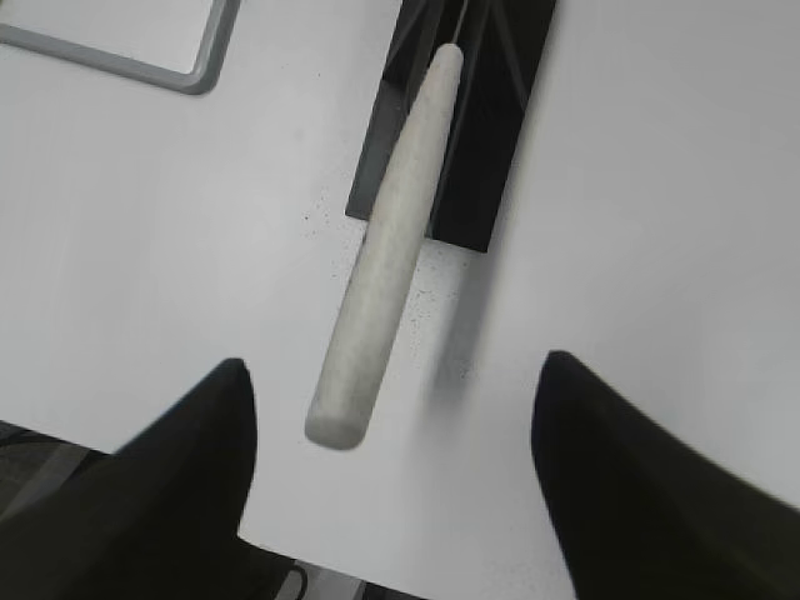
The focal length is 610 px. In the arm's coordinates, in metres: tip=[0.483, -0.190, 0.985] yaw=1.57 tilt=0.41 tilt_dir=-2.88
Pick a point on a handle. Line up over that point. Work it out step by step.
Handle: at (354, 368)
Going straight down, the gripper lands at: (431, 314)
Gap right in the image: about -0.016 m
Gap up in the image: about -0.001 m
Image right, in the arm's axes = (cos(yaw), sin(yaw)) = (cos(1.57), sin(1.57)) = (0.001, 1.000)
Image up, in the arm's axes = (-sin(yaw), cos(yaw)) = (-1.000, 0.001)
Move = gap right * image right + gap up * image up = -0.016 * (0.001, 1.000) + (-0.001) * (-1.000, 0.001) = (0.001, -0.016) m
Goal = tip + move = (0.483, -0.190) + (0.001, -0.016) = (0.484, -0.206) m
Length of the move = sqrt(0.001^2 + (-0.016)^2) = 0.016 m
Lined up before moving (within 0.02 m)? 0.016 < 0.02, so yes
